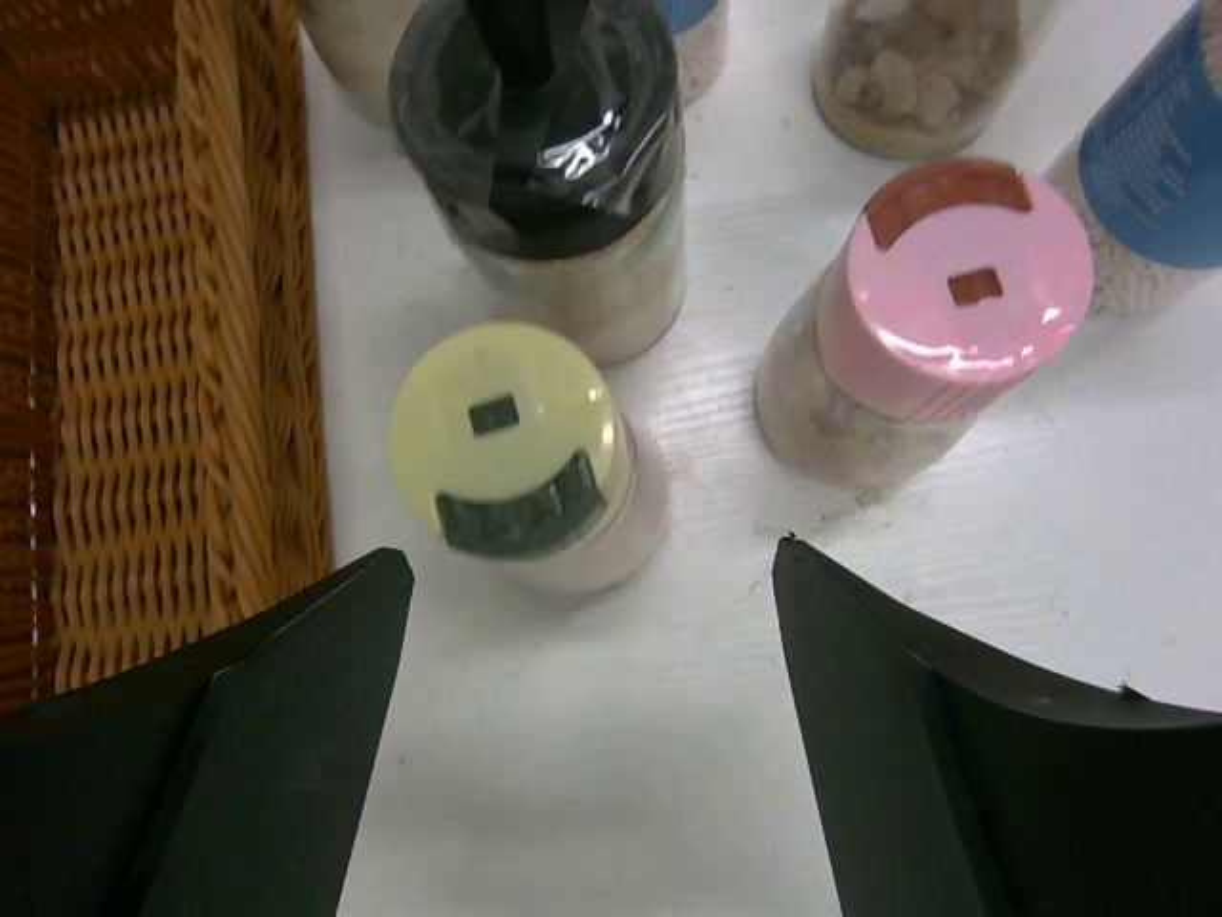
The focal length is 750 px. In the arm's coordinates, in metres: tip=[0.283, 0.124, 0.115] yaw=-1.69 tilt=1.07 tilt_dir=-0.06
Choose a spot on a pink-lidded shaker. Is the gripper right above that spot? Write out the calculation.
Pink-lidded shaker: pixel (957, 285)
Going straight down, the gripper lands at: (634, 582)
Error right in the picture ≈ 0.073 m
Error up in the picture ≈ 0.050 m
Picture right, in the arm's axes = (cos(yaw), sin(yaw)) = (cos(-1.69), sin(-1.69)) = (-0.119, -0.993)
Picture up, in the arm's axes = (-sin(yaw), cos(yaw)) = (0.993, -0.119)
Move = error right × picture right + error up × picture up = 0.073 × (-0.119, -0.993) + 0.050 × (0.993, -0.119) = (0.041, -0.078) m
Goal = tip + move = (0.283, 0.124) + (0.041, -0.078) = (0.324, 0.046) m
Length of the move = √(0.041² + (-0.078)²) = 0.088 m
Lined up (within 0.02 m)? 0.088 ≥ 0.02, so no
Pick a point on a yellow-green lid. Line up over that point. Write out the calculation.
Yellow-green lid: pixel (506, 430)
Going straight down, the gripper lands at: (634, 582)
Error right in the picture ≈ -0.014 m
Error up in the picture ≈ 0.026 m
Picture right, in the arm's axes = (cos(yaw), sin(yaw)) = (cos(-1.69), sin(-1.69)) = (-0.119, -0.993)
Picture up, in the arm's axes = (-sin(yaw), cos(yaw)) = (0.993, -0.119)
Move = error right × picture right + error up × picture up = -0.014 × (-0.119, -0.993) + 0.026 × (0.993, -0.119) = (0.027, 0.011) m
Goal = tip + move = (0.283, 0.124) + (0.027, 0.011) = (0.310, 0.135) m
Length of the move = √(0.027² + 0.011²) = 0.029 m
Already lined up (within 0.02 m)? 0.029 ≥ 0.02, so no
